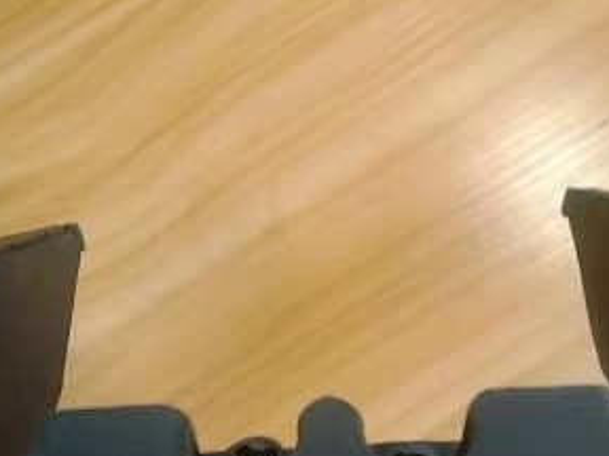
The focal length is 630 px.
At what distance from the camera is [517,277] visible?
8.78 inches

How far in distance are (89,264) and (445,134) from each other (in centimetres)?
13.2

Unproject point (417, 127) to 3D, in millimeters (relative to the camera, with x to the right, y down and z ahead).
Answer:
(40, -35, 222)

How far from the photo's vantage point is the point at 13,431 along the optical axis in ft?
0.297

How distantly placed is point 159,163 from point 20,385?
13.5 centimetres

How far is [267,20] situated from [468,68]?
0.072 m

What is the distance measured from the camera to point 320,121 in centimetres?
22.1

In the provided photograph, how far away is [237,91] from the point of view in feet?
0.723

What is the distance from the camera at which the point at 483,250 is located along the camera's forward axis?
223 mm

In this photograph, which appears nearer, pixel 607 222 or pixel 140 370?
pixel 607 222

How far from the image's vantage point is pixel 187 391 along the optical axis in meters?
0.222

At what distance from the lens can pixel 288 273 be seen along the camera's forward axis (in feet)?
0.728

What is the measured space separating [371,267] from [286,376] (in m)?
0.050

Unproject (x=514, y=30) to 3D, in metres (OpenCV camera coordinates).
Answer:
(0.074, -0.069, 0.221)

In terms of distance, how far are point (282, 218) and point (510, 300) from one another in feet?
0.287

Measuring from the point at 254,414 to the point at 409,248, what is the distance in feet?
0.267

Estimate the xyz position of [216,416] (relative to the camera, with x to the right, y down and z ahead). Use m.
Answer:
(-0.031, 0.068, 0.222)

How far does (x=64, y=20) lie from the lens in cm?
22.0

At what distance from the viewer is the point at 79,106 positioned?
0.220m

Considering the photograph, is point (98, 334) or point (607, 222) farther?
point (98, 334)

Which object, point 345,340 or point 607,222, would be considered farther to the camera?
point 345,340
